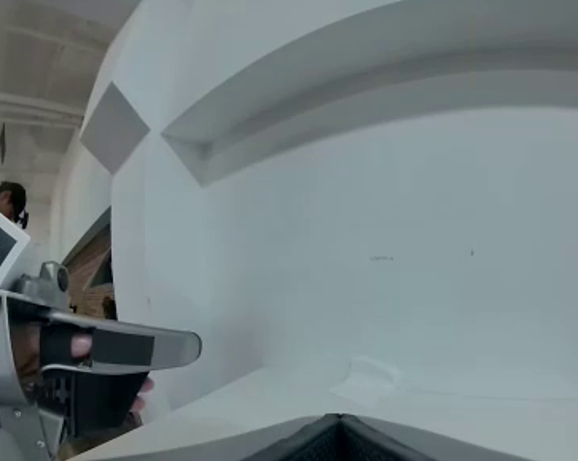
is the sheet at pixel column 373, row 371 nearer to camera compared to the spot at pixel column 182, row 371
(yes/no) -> yes
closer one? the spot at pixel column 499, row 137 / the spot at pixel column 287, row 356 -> the spot at pixel column 499, row 137
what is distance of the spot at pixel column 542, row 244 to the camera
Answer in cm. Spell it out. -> twenty-seven centimetres
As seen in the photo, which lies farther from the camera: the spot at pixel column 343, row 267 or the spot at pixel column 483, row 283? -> the spot at pixel column 343, row 267
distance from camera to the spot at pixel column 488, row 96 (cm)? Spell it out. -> thirty-six centimetres
